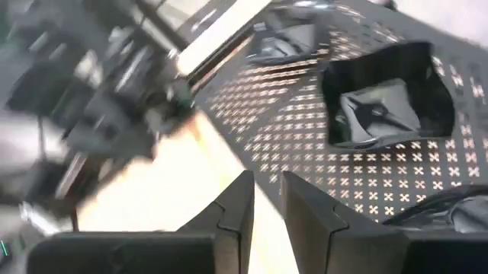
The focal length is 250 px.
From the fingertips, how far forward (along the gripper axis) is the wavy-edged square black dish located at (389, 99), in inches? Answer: 5.3 inches.
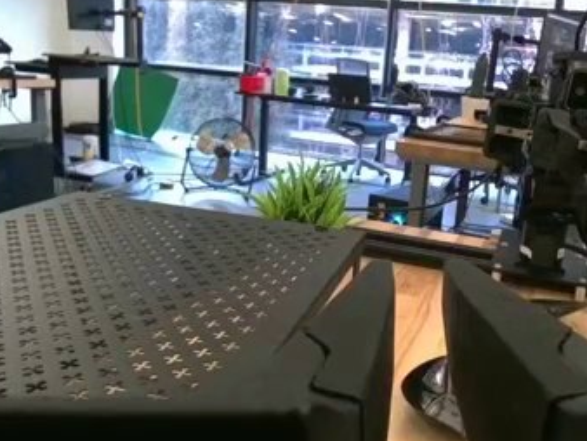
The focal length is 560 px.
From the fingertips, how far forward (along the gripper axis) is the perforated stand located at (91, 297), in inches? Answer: 5.2 inches.
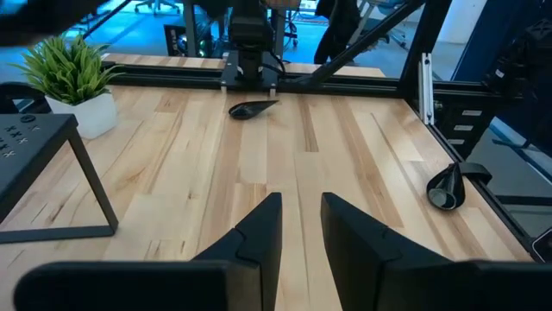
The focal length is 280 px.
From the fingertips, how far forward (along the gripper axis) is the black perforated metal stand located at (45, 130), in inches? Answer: 4.4 inches.
